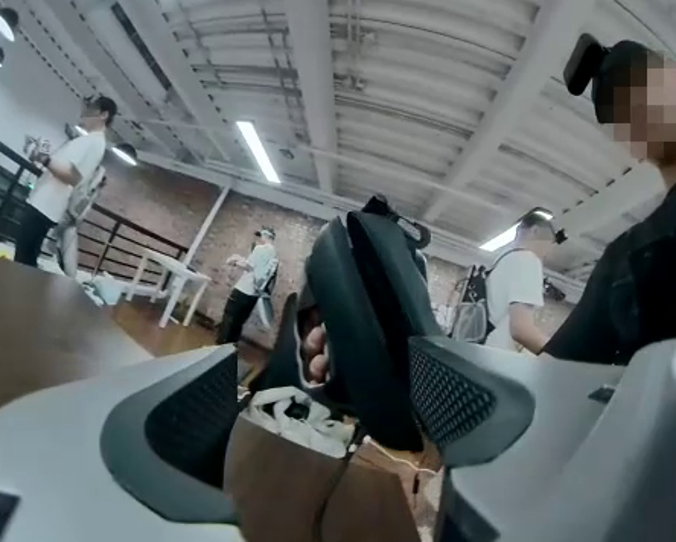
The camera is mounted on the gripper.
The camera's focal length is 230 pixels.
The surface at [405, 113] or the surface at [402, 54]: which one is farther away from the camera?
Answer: The surface at [405, 113]
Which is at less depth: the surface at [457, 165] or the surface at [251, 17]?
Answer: The surface at [251, 17]
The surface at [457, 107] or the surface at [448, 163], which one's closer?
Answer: The surface at [457, 107]
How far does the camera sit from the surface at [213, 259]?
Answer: 13 feet
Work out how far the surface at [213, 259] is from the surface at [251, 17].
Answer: 12 feet
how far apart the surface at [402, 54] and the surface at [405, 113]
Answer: 2 feet
